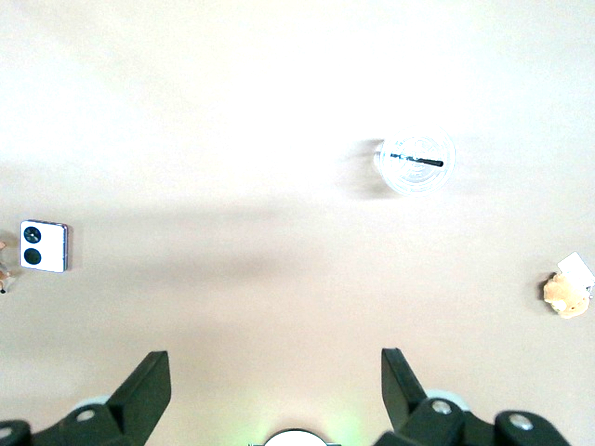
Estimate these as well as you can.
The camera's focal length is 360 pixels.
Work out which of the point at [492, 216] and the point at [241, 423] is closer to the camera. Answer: point at [492, 216]
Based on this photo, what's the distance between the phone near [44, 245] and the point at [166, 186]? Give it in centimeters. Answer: 24.8
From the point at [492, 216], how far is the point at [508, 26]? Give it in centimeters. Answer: 30.7
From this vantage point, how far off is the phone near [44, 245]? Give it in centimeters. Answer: 63.8
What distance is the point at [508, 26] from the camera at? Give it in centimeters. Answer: 56.7
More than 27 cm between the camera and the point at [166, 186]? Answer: Yes
